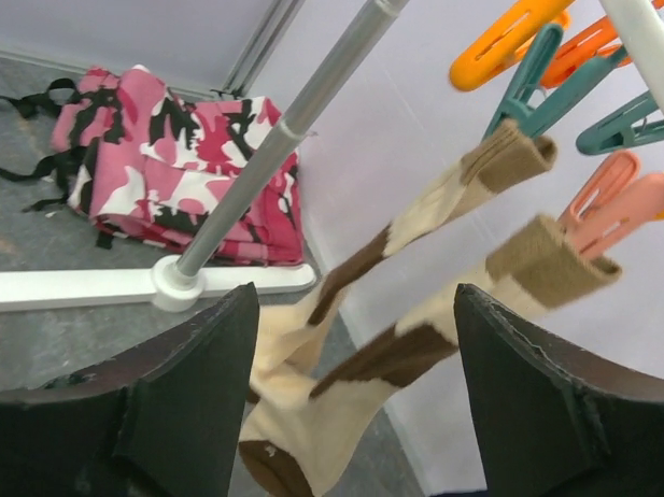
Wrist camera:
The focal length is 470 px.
the pale orange clip at column 485, row 58 offset from gripper (L/R) (m): 0.054 right
gripper approach distance the grey rack pole (m): 0.213
the tan sock at column 358, row 384 fingertip range (m): 0.094
the pale orange clip at column 485, row 58 offset from the jaw tips along pointing direction (m): 0.100
the grey rack pole L-R distance from jaws (m): 0.011 left
